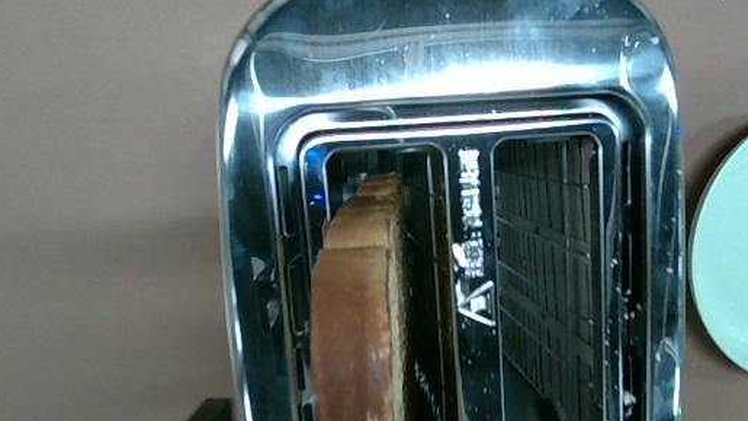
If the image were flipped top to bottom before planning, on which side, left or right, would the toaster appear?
right
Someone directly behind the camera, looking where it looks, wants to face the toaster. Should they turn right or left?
right
